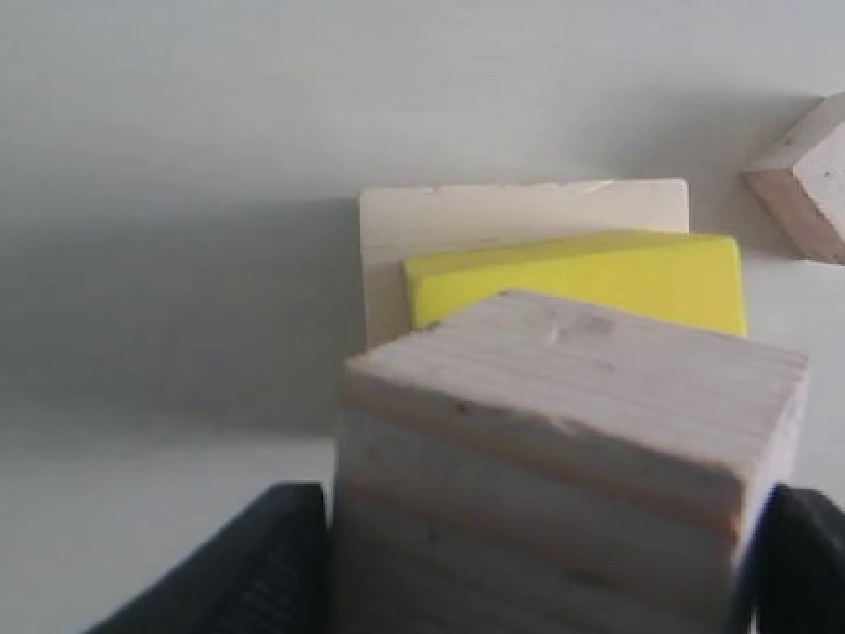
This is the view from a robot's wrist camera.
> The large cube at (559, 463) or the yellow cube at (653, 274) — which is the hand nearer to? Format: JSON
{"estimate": "large cube"}
